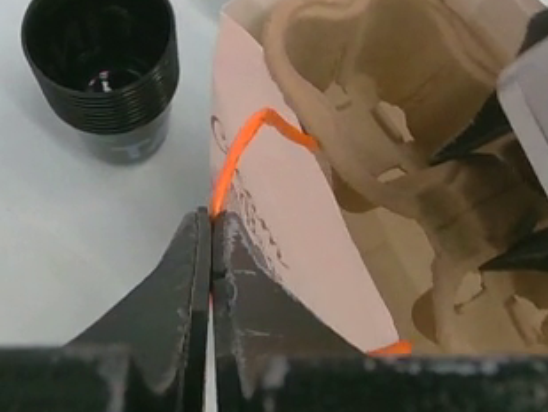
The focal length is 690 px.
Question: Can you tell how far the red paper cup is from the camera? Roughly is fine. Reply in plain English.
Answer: The camera can't see the red paper cup from here.

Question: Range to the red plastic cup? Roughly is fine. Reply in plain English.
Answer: I can't tell, because I don't see any red plastic cup.

Question: In this image, is the ribbed black cup over 20 cm away from the camera?
Answer: Yes

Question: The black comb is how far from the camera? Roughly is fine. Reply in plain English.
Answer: I can't tell, because I don't see any black comb.

